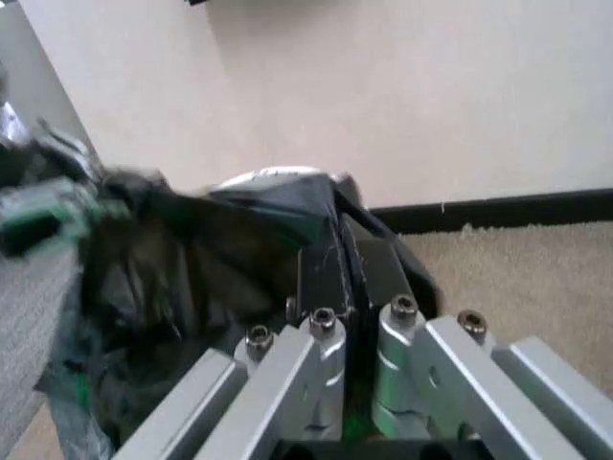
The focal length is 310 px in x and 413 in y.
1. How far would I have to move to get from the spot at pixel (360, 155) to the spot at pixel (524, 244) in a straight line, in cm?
32.8 cm.
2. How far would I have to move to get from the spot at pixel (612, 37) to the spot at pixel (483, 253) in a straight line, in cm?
29.2 cm.
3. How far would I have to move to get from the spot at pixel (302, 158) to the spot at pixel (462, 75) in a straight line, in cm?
29.6 cm.
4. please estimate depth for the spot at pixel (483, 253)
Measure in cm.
58.4 cm.
